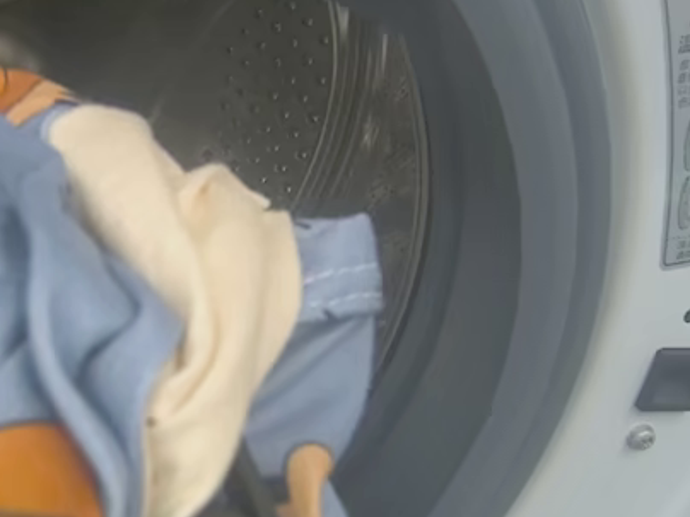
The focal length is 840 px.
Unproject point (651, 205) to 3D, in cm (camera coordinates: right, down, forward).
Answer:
(8.1, -1.4, 24.6)

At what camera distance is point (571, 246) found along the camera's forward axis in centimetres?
23.7

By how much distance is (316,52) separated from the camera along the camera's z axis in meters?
0.528

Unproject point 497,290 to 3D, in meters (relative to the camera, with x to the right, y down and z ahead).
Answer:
(0.041, 0.009, 0.247)

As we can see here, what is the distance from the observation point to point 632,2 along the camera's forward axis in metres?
0.213

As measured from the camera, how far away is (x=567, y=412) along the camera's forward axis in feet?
0.899

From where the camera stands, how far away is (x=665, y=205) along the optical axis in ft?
0.813

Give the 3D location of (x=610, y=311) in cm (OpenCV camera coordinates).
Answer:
(7.4, 1.5, 26.0)

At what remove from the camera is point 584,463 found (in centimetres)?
28.6

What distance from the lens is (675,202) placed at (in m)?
0.248

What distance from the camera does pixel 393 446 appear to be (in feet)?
0.952

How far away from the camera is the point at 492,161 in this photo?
229mm

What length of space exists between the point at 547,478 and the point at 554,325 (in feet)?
0.207
